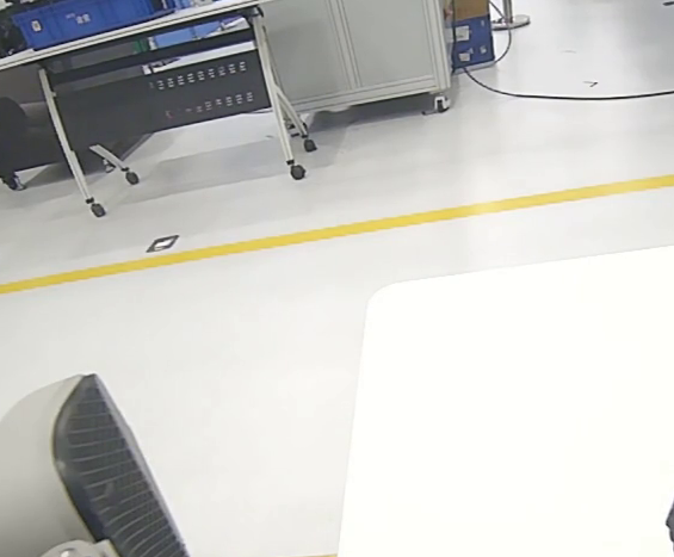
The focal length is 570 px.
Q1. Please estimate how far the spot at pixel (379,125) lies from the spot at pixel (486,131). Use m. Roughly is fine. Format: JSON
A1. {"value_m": 0.6}

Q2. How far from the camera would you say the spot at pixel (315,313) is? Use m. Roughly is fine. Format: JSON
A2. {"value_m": 1.9}

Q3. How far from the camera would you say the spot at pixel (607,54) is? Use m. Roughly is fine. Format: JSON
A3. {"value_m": 3.4}

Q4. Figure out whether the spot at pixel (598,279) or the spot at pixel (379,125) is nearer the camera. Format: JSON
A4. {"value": "spot at pixel (598,279)"}

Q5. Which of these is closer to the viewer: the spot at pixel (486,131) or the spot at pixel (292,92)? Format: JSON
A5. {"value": "spot at pixel (486,131)"}

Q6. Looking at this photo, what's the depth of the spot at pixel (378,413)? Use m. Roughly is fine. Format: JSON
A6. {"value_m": 0.4}

